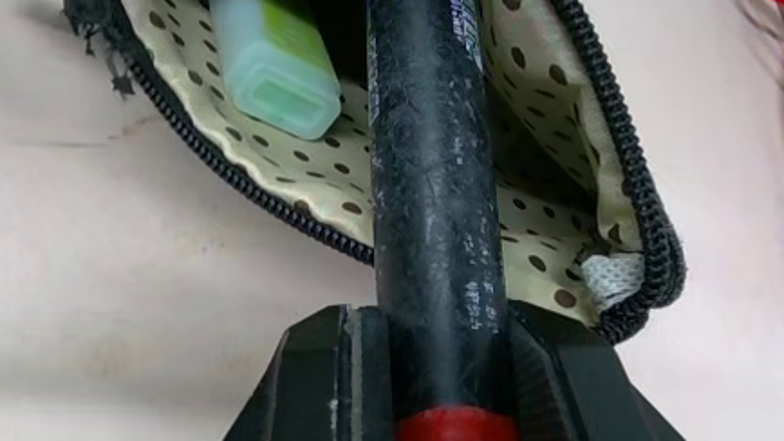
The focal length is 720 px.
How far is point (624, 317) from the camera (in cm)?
11.0
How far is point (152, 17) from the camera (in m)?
0.138
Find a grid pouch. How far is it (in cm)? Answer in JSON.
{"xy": [550, 71], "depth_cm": 10.9}
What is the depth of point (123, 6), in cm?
13.6
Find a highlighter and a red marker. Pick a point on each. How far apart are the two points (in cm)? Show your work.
Highlighter: pixel (273, 55), depth ≈ 13.3 cm
Red marker: pixel (439, 308), depth ≈ 9.1 cm
Difference in the image plane ≈ 5.1 cm
Depth difference = 13.3 − 9.1 = 4.2 cm
Distance = √(difference in the image plane² + depth difference²) = √(5.1² + 4.2²) = 6.6 cm
